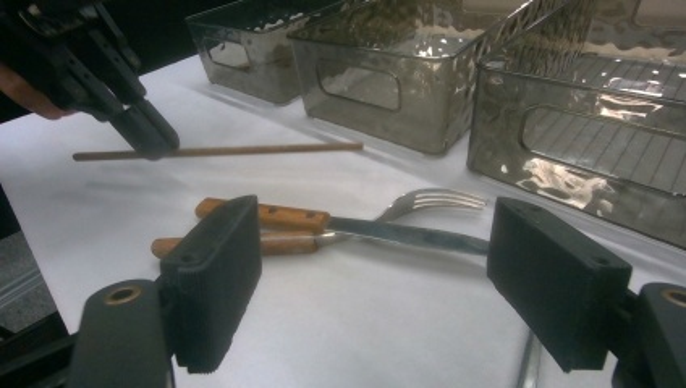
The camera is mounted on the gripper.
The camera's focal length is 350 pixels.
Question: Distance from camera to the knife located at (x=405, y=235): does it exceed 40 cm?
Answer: no

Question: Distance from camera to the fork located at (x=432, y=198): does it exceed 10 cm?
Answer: yes

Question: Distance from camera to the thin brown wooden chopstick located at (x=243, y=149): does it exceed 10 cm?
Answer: yes

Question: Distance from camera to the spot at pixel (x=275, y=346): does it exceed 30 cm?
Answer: no

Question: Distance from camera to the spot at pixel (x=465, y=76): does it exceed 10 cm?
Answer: yes

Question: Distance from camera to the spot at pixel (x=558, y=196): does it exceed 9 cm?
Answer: yes

